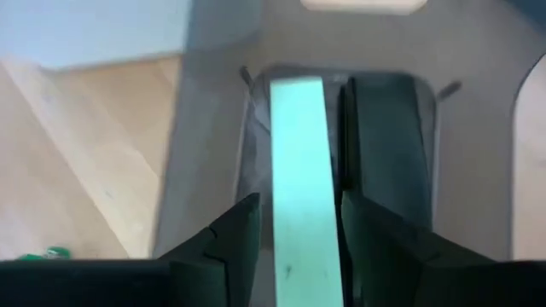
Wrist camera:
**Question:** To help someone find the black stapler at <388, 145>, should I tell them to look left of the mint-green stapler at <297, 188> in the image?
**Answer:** no

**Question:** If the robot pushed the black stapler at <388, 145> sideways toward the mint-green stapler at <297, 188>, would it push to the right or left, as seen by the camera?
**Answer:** left

